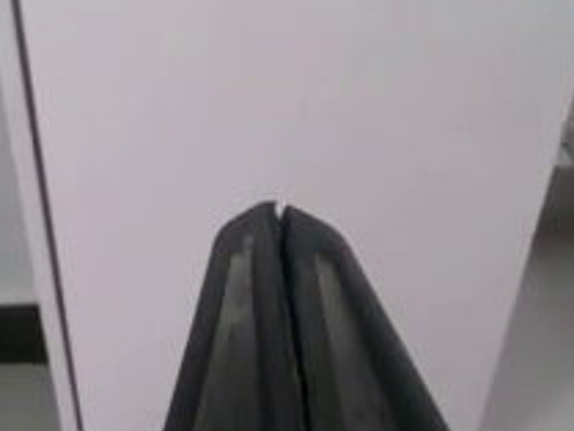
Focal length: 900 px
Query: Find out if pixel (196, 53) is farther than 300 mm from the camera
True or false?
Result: true
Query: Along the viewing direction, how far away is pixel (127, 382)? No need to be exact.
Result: 518 mm
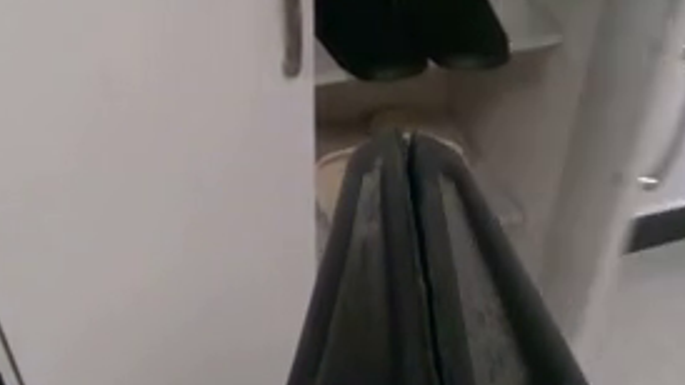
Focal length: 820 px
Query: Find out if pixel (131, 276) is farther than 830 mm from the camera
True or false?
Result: false
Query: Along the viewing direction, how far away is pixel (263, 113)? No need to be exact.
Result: 565 mm
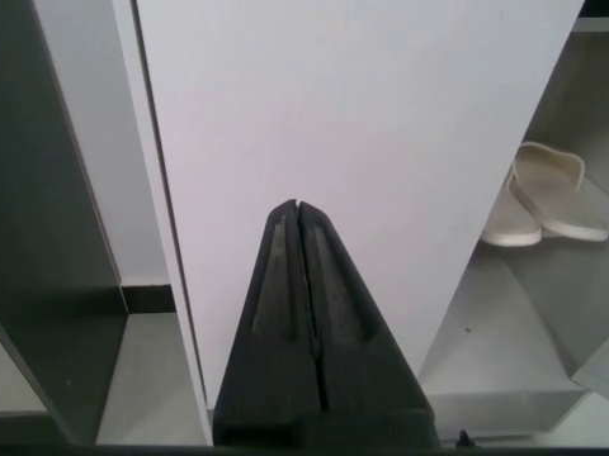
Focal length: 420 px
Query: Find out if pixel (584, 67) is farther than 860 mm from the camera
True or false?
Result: false
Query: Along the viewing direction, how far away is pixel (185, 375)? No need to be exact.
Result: 694 mm
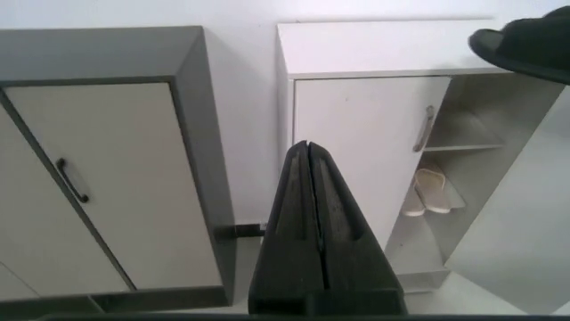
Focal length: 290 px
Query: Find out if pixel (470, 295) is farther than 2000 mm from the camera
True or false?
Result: false
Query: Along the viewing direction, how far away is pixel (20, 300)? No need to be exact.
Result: 848 mm
